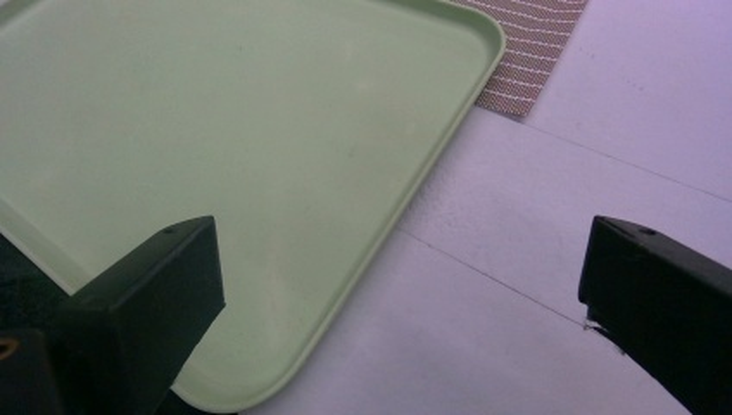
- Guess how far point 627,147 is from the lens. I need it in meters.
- I'd estimate 0.198m.
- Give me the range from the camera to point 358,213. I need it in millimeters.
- The depth is 194mm.
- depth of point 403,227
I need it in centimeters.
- I'd estimate 18.9cm.
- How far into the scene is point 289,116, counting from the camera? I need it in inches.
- Approximately 9.0in.
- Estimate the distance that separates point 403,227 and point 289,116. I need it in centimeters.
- Looks like 10.1cm.
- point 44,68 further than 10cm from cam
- Yes.
